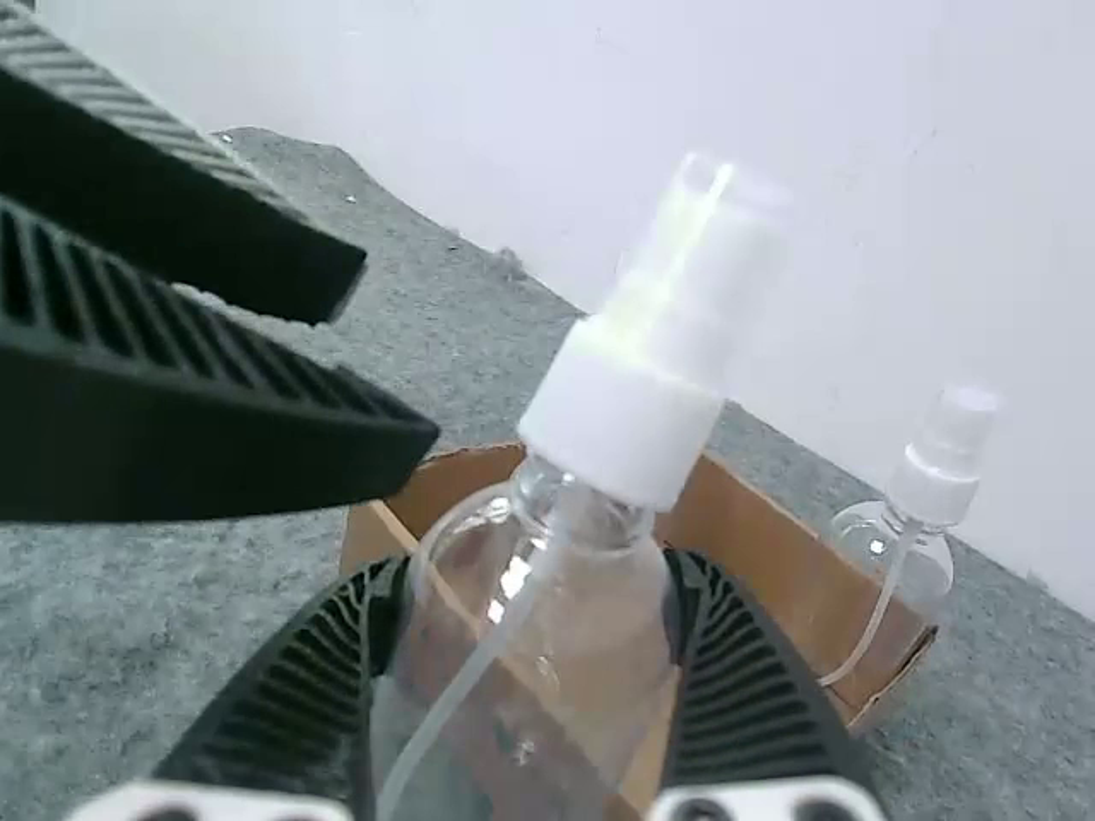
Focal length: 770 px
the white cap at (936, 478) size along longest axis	1.7 inches
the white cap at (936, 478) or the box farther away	The box
